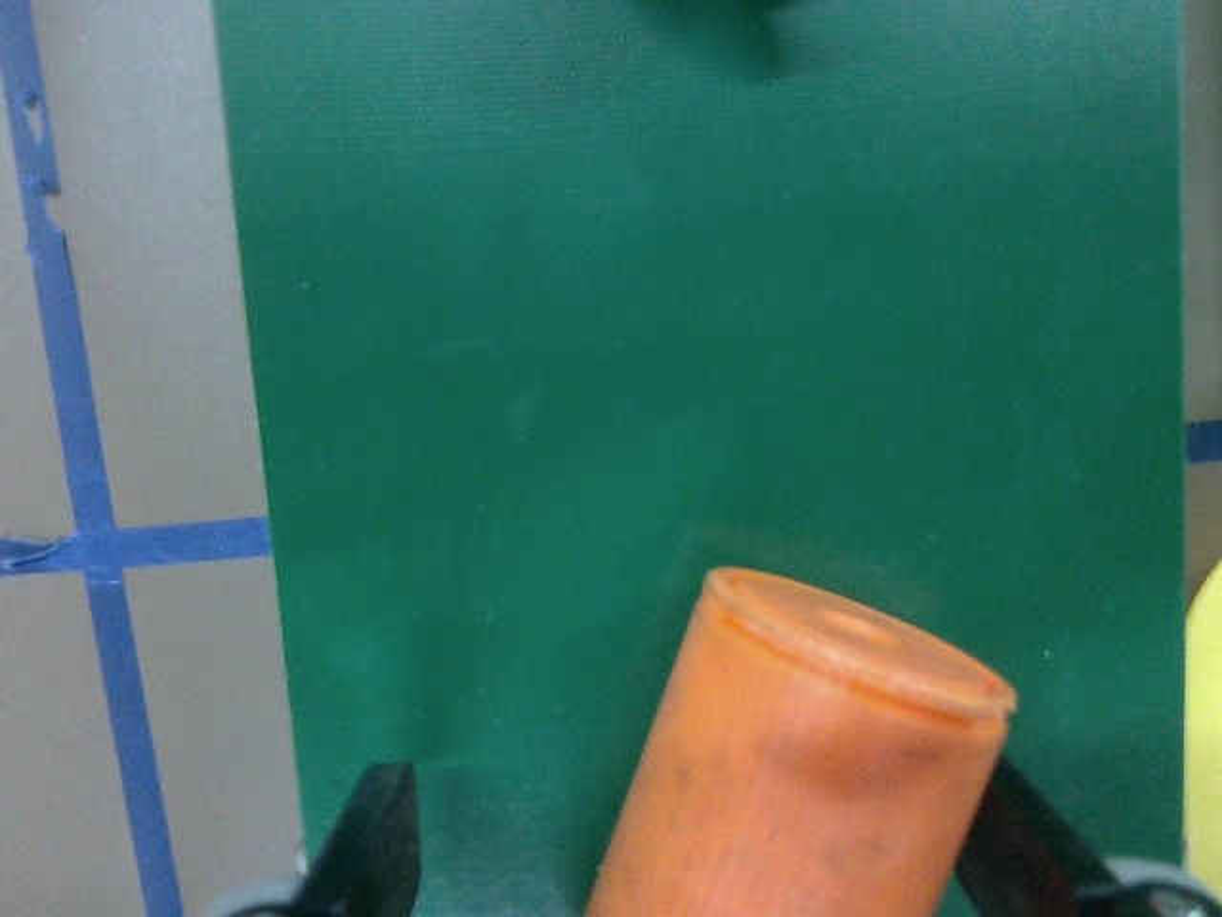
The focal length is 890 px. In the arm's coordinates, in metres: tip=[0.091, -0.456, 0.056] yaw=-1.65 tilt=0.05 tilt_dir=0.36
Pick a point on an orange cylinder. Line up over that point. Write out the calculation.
Orange cylinder: pixel (825, 744)
Going straight down, the gripper lands at: (680, 778)
Error right in the image ≈ 0.018 m
Error up in the image ≈ 0.022 m
Image right, in the arm's axes = (cos(yaw), sin(yaw)) = (cos(-1.65), sin(-1.65)) = (-0.079, -0.997)
Image up, in the arm's axes = (-sin(yaw), cos(yaw)) = (0.997, -0.079)
Move = error right · image right + error up · image up = 0.018 · (-0.079, -0.997) + 0.022 · (0.997, -0.079) = (0.021, -0.020) m
Goal = tip + move = (0.091, -0.456) + (0.021, -0.020) = (0.112, -0.476) m
Distance to move = √(0.021² + (-0.020)²) = 0.029 m
Lined up to begin with (within 0.02 m)? 0.029 ≥ 0.02, so no
